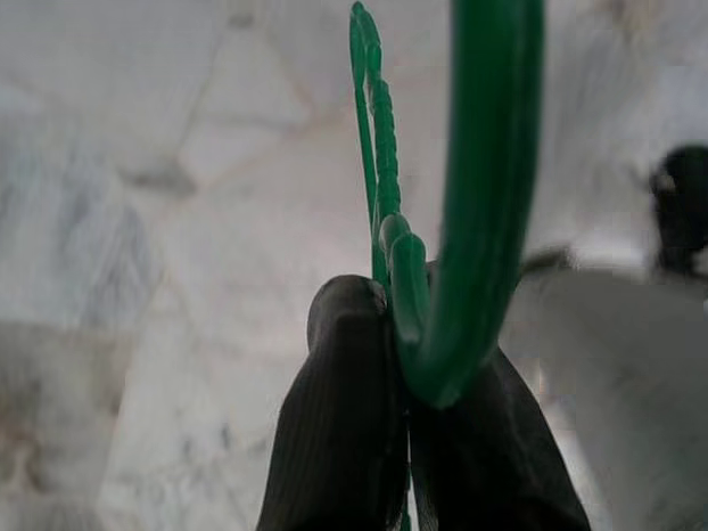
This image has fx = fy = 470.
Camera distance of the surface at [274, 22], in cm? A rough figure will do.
56 cm.
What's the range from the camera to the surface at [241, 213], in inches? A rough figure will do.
25 in.
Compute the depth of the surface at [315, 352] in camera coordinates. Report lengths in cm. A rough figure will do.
7 cm.
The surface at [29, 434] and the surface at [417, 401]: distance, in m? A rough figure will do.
0.99 m.
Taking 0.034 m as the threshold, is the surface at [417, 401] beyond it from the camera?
Yes.
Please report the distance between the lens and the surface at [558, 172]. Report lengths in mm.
546 mm.
